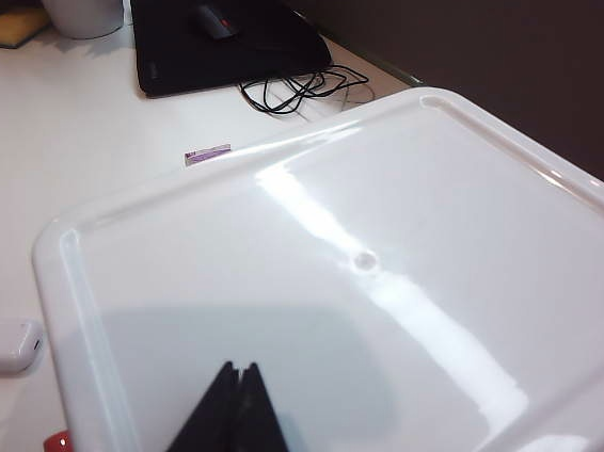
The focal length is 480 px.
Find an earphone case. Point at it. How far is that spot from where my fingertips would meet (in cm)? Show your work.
Where the fingertips would meet: pixel (242, 383), depth ≈ 9.6 cm
Earphone case: pixel (1, 346), depth ≈ 38.2 cm
Ahead = object depth − fingertip depth = 38.2 − 9.6 = 28.6 cm
Right of the fingertips ≈ -21.5 cm
Down from the fingertips ≈ 8.2 cm
Straight-line distance = √(ahead² + right² + down²) = √(28.6² + (-21.5)² + 8.2²) = 36.7 cm
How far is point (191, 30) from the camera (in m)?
0.795
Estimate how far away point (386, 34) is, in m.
0.671
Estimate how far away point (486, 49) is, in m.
0.542
